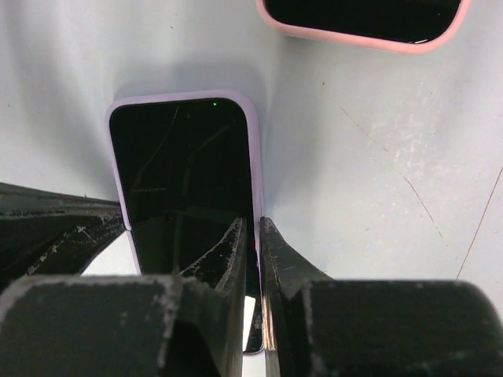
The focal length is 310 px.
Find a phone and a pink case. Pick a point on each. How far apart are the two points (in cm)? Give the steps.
Phone: at (409, 27), depth ~ 11.0 cm
Pink case: at (299, 31), depth ~ 11.8 cm
Difference across the image ~ 3.9 cm
Depth difference = 11.8 - 11.0 = 0.8 cm
Total distance = sqrt(difference across the image**2 + depth difference**2) = sqrt(3.9**2 + 0.8**2) = 4.0 cm
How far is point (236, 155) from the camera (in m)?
0.143
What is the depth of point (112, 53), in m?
0.152
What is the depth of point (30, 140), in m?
0.181
